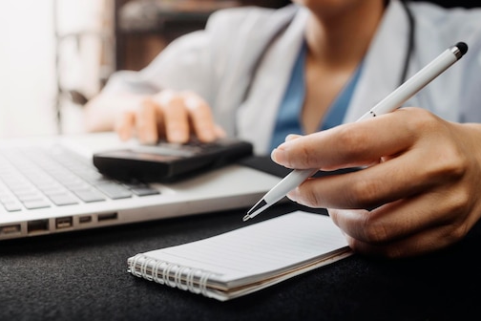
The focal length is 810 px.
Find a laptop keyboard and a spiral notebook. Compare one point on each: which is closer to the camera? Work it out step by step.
Laptop keyboard: at (50, 178), depth ≈ 58.0 cm
Spiral notebook: at (245, 257), depth ≈ 45.6 cm
Depths: 45.6 < 58.0
Closer to the camera: spiral notebook
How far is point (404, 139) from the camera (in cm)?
45.2
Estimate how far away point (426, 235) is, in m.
0.467
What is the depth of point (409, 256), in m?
0.471
